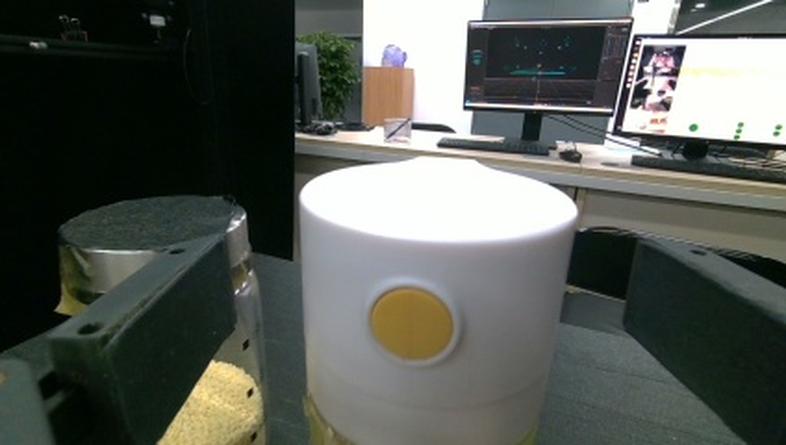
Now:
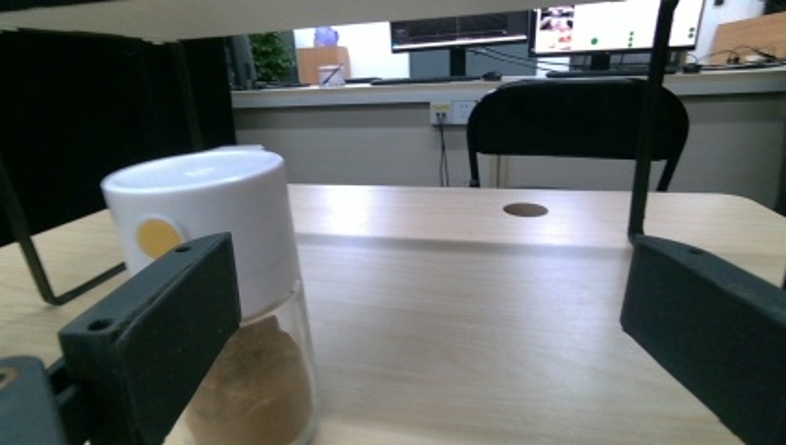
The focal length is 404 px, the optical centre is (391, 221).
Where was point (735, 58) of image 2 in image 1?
out of view
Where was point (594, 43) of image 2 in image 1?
[692, 130]
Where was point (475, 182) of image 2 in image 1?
hidden
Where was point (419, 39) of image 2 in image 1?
[494, 99]
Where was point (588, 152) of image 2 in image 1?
hidden
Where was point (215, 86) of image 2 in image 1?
[281, 141]
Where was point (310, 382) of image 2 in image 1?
out of view
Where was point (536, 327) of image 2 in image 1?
out of view
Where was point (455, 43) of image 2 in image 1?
[532, 108]
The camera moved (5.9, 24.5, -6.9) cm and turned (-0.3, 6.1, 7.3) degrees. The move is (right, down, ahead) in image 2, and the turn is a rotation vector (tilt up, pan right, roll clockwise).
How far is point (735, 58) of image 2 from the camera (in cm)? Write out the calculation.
In image 1: out of view, so can't triangulate
Depth: about 159.8 cm
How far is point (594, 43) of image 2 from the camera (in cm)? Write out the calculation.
In image 1: (692, 130)
Lens distortion: small
With the camera's turn undone = (692, 130) rotated by (0.3, -6.1, -7.3) degrees = (617, 102)
Shift in y = 102 - 43 = 59 px
Pixels from centre = 102 - 221 = -119 px
Depth = (focal length * move down - pixels from centre * move ahead) / shift = (404 * 24.5 - (-119) * (-6.9)) / 59 = (9898 - 821.1) / 59 = 9076.9 / 59 = 153.8 cm
